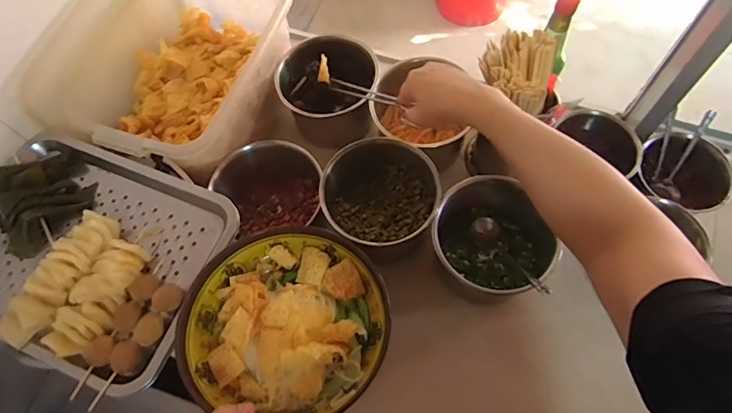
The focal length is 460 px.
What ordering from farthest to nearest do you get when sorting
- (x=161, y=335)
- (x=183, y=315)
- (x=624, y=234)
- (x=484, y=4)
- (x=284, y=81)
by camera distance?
(x=484, y=4)
(x=284, y=81)
(x=161, y=335)
(x=183, y=315)
(x=624, y=234)

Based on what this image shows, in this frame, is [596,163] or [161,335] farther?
[161,335]

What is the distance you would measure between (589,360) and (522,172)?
344mm

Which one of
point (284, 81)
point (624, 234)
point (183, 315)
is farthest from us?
point (284, 81)

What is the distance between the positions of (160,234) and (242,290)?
0.637 ft

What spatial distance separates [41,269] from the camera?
0.55 meters

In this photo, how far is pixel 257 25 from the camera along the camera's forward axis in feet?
2.80

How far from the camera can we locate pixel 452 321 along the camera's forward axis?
0.73 m

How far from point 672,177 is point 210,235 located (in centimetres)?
73.4

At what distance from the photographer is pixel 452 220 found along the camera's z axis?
2.416 ft

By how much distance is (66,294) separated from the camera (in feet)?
1.81

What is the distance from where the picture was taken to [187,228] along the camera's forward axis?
60.6cm

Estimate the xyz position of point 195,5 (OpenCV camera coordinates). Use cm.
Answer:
(-32.6, -38.3, 88.1)

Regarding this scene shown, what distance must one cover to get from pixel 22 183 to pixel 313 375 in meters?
0.49

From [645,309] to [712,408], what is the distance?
0.10 metres

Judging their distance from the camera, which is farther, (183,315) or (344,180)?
(344,180)

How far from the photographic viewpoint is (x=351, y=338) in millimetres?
471

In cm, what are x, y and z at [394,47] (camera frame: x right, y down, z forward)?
(12.8, -70.6, 205.0)

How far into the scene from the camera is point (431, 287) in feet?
2.44

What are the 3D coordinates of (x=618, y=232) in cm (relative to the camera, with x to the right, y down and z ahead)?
(23.6, 2.4, 43.0)

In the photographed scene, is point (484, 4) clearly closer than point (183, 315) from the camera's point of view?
No

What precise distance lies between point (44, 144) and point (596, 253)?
28.25 inches

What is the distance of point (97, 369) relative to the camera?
518 millimetres
